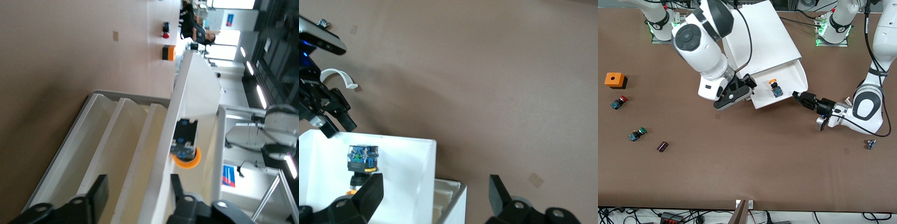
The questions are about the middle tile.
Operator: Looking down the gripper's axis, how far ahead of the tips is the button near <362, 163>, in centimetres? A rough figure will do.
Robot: 11 centimetres
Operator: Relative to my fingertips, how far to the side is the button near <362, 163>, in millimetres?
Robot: left by 122 millimetres
